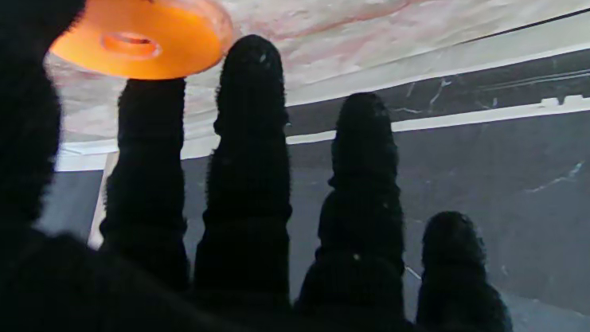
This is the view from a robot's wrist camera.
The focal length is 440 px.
> Estimate depth: point column 525, row 222. Reply in plain English.
Point column 525, row 222 is at a depth of 42.8 cm.
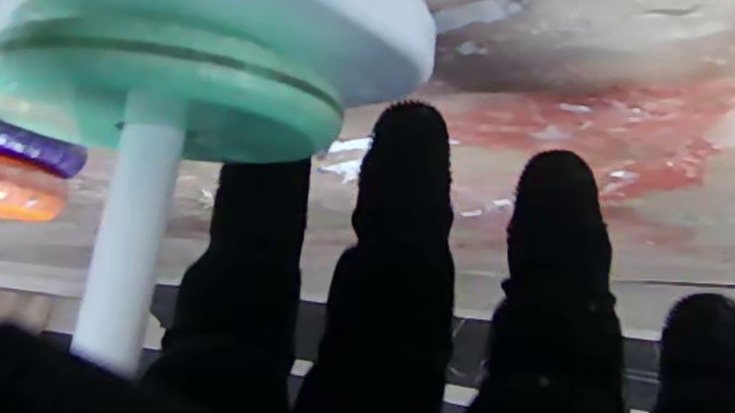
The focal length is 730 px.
> Estimate depth: point column 588, row 43. Reply in plain English.
Point column 588, row 43 is at a depth of 14.1 cm.
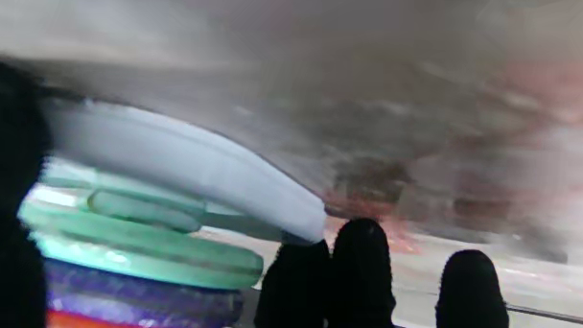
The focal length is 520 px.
> Estimate depth: point column 177, row 47. Reply in plain English.
Point column 177, row 47 is at a depth of 6.8 cm.
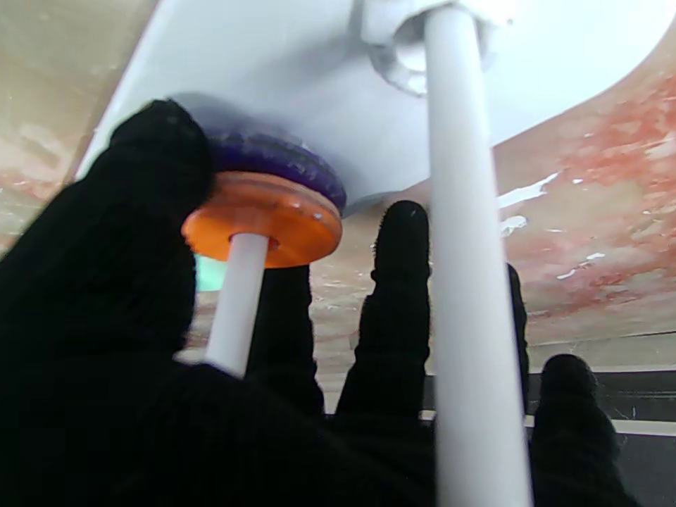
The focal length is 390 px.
> Estimate depth: point column 586, row 34. Reply in plain English.
Point column 586, row 34 is at a depth of 8.8 cm.
